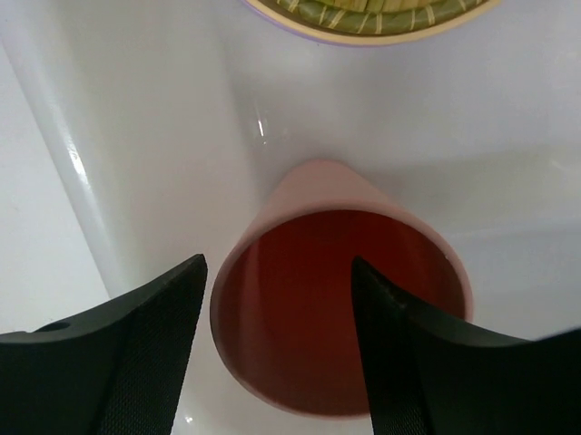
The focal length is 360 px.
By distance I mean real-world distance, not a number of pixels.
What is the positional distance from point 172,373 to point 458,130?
205mm

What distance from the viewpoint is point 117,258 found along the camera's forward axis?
10.60 inches

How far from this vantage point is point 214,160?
0.236 meters

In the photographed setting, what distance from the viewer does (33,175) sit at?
24.7 centimetres

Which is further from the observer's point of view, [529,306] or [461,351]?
[529,306]

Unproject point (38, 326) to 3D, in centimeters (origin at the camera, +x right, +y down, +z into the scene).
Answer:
(-21.4, 9.0, 29.9)

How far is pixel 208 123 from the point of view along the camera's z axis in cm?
22.7

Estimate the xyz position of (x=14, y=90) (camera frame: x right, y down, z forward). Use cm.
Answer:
(-17.7, -8.4, 22.5)

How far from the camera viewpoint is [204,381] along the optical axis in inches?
12.31

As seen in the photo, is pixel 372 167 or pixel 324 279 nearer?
pixel 324 279

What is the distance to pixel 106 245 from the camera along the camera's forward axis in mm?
265

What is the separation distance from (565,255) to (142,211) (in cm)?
30.2

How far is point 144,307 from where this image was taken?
0.295 ft

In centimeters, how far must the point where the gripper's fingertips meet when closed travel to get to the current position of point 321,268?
6.5

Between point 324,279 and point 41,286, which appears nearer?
point 324,279

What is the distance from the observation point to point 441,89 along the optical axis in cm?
21.0

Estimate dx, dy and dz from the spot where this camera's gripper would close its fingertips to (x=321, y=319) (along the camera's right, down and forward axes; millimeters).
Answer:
(21, 31, 21)

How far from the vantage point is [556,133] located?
216 millimetres

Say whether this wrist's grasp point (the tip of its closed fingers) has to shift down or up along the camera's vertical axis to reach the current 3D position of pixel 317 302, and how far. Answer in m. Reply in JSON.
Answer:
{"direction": "down", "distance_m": 0.025}

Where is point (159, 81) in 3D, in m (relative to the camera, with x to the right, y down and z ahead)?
(-0.081, -0.086, 0.219)

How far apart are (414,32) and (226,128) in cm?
12.0

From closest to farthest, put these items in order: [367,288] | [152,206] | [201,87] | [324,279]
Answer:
[367,288], [324,279], [201,87], [152,206]

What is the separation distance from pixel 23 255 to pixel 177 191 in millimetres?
140

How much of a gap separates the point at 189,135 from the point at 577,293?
0.300 meters

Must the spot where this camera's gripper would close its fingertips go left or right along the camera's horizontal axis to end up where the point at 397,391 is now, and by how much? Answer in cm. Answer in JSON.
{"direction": "right", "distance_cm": 3.1}

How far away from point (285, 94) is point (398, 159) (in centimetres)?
8.2

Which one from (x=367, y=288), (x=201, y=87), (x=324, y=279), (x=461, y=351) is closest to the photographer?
(x=461, y=351)
